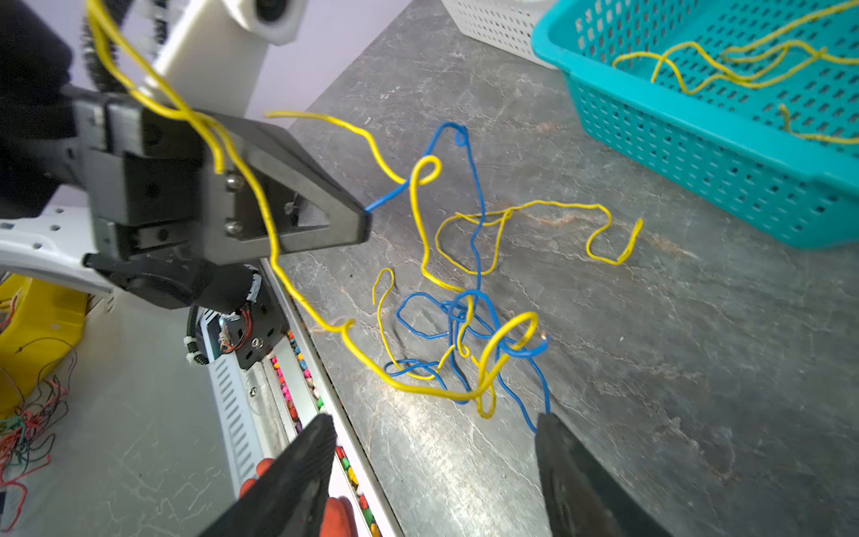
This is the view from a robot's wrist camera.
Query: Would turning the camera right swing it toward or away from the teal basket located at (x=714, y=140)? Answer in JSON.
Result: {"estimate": "toward"}
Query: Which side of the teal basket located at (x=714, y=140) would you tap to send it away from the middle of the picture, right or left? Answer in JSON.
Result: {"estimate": "left"}
